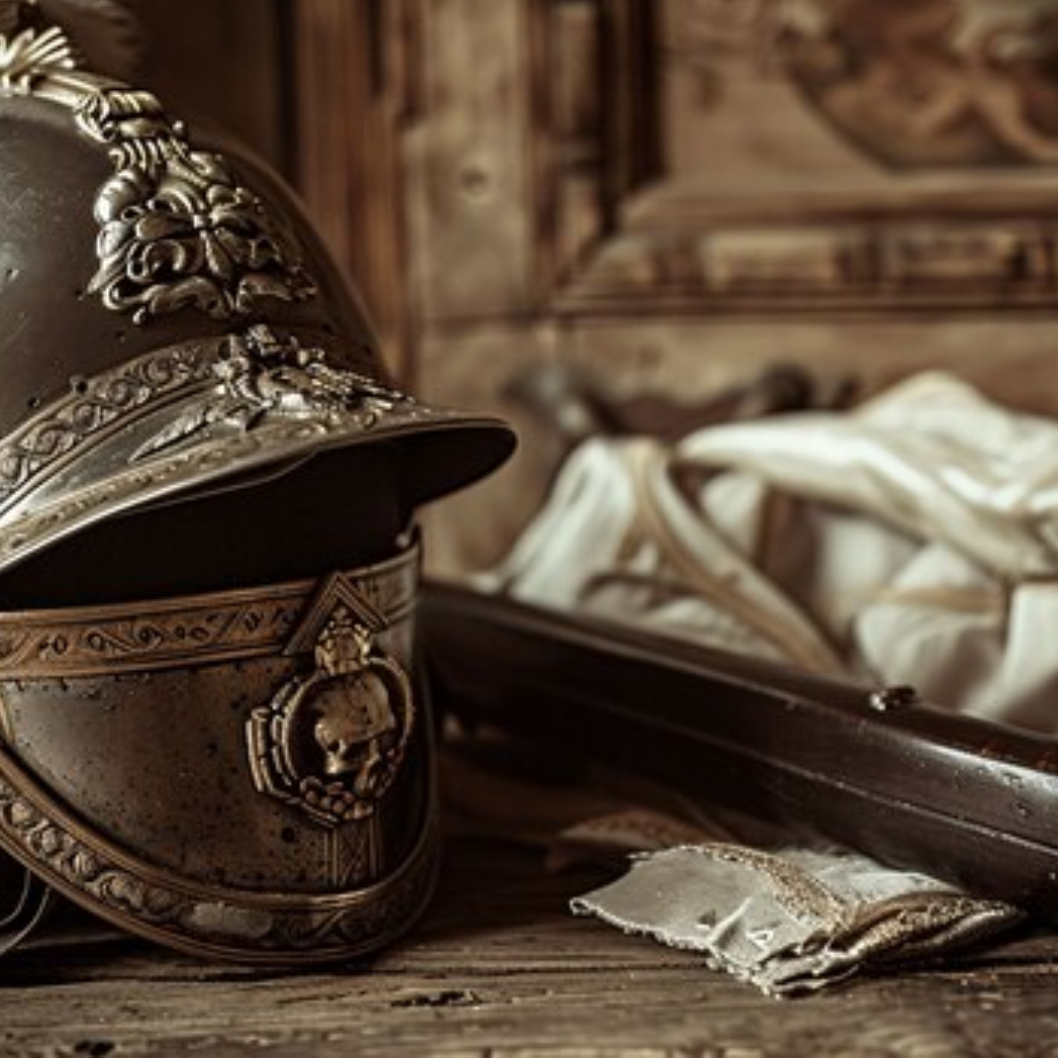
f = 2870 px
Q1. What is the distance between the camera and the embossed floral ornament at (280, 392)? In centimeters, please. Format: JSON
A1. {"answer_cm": 92.4}

